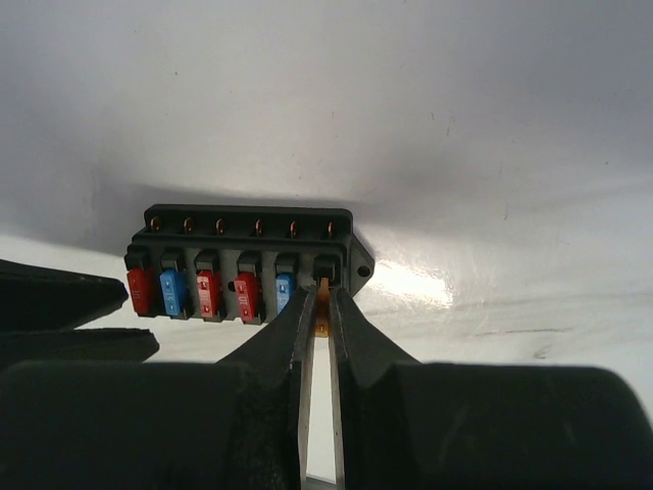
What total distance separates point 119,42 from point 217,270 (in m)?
0.098

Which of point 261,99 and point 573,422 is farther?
point 261,99

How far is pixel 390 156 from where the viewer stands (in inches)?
6.38

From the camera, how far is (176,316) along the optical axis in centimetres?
16.4

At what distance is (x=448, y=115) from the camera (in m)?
0.153

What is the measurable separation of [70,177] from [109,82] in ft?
0.166

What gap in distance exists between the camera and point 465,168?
160 millimetres

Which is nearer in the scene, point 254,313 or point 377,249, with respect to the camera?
point 254,313

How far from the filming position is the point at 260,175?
0.172m

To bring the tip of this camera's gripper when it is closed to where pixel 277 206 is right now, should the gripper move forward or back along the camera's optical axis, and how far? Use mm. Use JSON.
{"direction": "forward", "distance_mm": 27}

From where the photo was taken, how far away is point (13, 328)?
154 millimetres

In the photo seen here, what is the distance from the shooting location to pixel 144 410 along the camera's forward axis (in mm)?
31

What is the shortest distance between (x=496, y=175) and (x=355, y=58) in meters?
0.071

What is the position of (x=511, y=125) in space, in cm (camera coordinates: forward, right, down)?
(15.2, 6.9, -4.7)

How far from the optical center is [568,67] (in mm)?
141

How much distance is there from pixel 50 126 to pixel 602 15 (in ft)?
0.724

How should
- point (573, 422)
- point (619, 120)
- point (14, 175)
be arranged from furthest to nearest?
point (14, 175), point (619, 120), point (573, 422)

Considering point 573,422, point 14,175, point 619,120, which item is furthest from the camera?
point 14,175

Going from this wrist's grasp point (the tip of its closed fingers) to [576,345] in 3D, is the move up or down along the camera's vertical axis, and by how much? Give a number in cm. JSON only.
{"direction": "down", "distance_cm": 2.9}

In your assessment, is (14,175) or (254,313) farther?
(14,175)

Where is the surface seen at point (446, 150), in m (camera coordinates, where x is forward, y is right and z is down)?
(0.158, 0.046, -0.038)

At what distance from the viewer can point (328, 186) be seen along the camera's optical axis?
171 mm

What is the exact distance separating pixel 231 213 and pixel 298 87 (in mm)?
59

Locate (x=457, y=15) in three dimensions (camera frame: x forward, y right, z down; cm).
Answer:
(13.9, 4.5, -8.1)

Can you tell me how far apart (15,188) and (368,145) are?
17.0 centimetres

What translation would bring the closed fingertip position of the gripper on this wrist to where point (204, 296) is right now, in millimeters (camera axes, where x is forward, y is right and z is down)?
(8, -43, 1)

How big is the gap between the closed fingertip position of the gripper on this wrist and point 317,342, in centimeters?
6.5
